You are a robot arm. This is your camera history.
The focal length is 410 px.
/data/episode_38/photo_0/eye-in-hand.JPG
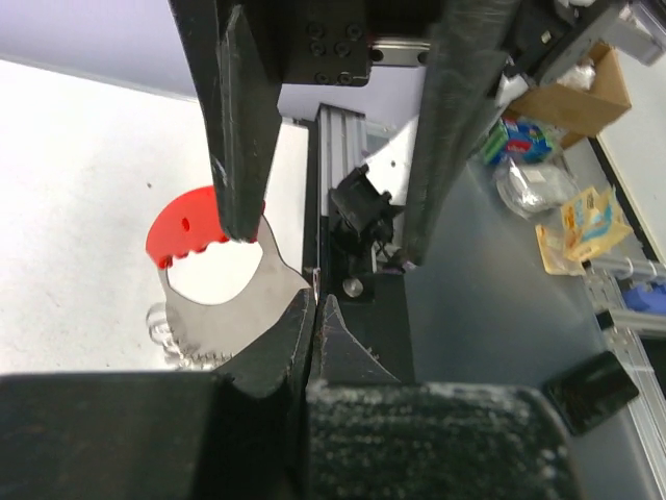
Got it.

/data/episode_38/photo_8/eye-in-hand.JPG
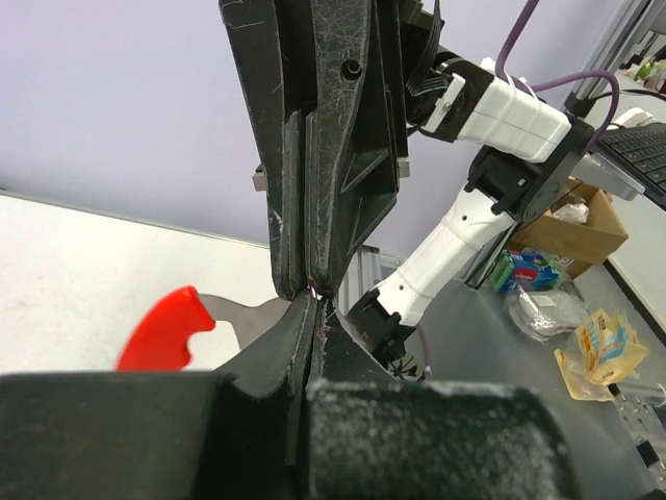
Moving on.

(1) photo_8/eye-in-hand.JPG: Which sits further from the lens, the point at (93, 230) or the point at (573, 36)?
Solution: the point at (93, 230)
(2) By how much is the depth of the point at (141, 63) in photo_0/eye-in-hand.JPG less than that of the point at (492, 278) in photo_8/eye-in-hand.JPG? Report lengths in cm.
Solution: 17.2 cm
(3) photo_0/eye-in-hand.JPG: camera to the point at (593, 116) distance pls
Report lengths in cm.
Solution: 84.5 cm
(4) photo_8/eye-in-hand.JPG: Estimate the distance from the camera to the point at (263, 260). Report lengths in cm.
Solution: 78.6 cm
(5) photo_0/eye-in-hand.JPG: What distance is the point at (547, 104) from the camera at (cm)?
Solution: 81.4 cm
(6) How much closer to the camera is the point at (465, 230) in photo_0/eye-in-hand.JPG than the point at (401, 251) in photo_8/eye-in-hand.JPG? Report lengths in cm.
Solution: 16.4 cm
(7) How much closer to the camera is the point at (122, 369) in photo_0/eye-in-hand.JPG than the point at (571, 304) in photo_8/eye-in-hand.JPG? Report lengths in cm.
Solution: 34.2 cm
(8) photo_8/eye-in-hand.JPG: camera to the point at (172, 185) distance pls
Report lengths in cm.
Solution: 80.1 cm
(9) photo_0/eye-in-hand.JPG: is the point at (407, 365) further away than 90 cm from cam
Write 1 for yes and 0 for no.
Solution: 0
